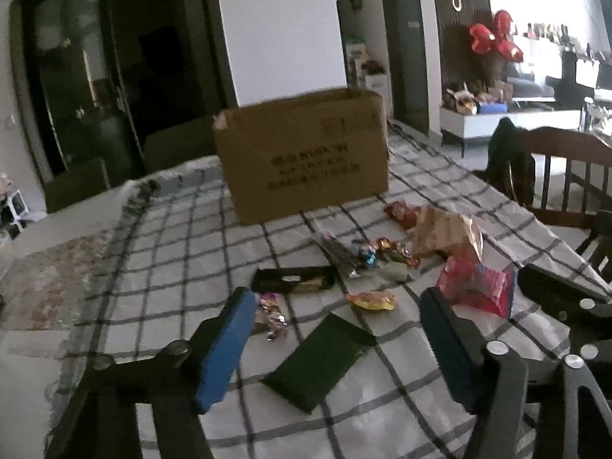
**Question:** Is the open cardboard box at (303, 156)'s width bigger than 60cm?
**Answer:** no

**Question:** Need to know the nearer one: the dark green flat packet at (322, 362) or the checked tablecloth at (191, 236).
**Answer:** the dark green flat packet

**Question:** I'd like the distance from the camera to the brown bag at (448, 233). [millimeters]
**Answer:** about 293mm

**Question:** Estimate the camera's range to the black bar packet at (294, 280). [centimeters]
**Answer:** about 28.6cm

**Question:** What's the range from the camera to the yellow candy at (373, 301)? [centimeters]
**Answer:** about 24.3cm

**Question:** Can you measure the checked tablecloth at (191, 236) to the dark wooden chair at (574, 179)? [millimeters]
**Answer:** about 2165mm

